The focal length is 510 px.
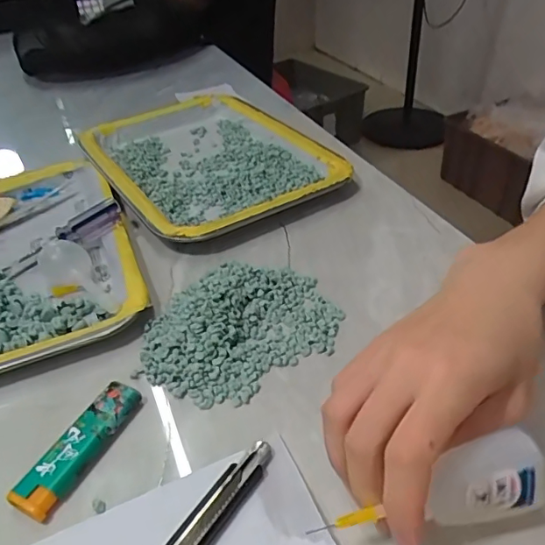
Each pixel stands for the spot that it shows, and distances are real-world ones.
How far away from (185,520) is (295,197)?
0.276 m

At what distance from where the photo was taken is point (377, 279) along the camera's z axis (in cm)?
38.3

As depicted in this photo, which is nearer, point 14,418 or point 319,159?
point 14,418

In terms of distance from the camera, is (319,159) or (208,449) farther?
(319,159)

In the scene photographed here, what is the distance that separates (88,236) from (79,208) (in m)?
0.085

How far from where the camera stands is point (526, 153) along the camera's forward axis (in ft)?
6.501

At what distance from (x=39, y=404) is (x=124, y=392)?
5.8 cm

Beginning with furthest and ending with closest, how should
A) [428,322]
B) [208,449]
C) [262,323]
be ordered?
[262,323], [208,449], [428,322]

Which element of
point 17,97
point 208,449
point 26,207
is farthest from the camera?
point 17,97

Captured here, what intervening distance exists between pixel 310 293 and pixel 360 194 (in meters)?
0.149

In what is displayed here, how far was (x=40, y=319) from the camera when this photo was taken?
0.359 metres

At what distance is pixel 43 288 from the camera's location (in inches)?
15.37

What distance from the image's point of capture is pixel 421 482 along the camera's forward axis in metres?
0.198

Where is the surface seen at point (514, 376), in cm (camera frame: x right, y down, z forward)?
(10.7, 4.6, 22.8)

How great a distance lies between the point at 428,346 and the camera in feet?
0.748

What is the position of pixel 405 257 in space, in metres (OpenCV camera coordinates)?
(0.104, -0.012, 0.402)

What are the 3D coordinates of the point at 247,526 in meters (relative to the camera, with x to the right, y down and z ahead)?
(-0.012, 0.119, 0.242)

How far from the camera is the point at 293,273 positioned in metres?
0.382

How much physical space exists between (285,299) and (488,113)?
215.9cm

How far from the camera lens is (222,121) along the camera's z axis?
0.636 m

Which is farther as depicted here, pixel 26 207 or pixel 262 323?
pixel 26 207

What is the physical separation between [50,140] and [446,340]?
1.006m

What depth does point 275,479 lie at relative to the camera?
0.858ft
